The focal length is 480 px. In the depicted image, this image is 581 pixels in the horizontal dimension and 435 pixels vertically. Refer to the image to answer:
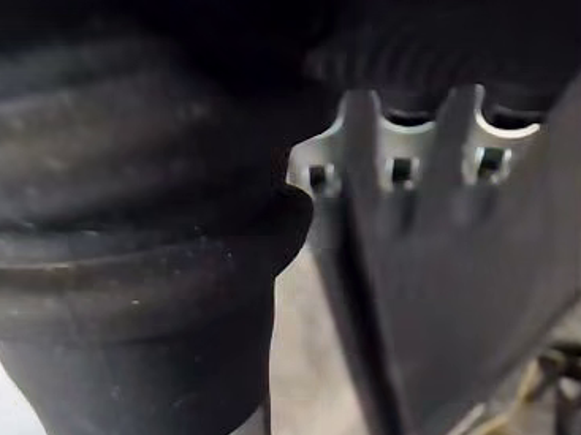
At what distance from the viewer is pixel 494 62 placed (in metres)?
0.075

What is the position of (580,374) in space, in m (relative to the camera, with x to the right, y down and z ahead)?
(0.555, 0.297, 0.825)

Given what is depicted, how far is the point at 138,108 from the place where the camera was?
53 millimetres

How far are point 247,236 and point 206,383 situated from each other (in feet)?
0.077

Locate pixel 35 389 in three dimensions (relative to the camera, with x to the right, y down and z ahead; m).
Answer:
(-0.036, 0.025, 0.072)

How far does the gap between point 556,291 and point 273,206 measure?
54.2 centimetres

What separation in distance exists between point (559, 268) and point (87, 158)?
0.555 m

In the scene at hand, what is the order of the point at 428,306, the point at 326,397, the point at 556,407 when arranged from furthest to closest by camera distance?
1. the point at 556,407
2. the point at 428,306
3. the point at 326,397

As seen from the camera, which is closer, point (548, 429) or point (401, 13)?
point (401, 13)

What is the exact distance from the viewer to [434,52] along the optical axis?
2.71 inches

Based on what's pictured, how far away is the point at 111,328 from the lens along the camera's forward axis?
0.209ft

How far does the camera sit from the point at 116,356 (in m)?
0.067

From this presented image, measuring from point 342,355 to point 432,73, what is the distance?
272 millimetres

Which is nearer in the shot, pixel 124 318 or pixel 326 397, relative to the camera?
pixel 124 318

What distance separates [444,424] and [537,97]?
1.331 ft

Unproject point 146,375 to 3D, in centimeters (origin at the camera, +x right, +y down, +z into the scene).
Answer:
(-2.0, 2.2, 6.8)

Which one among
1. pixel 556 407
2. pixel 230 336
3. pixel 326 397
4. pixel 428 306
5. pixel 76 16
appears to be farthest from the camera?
pixel 556 407

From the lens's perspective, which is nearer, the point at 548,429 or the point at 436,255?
the point at 436,255

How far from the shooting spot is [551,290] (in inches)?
19.79

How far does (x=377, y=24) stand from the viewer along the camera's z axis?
61mm

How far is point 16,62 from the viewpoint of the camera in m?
0.049

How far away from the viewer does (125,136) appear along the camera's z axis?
0.178ft

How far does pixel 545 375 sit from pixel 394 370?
2.402 feet
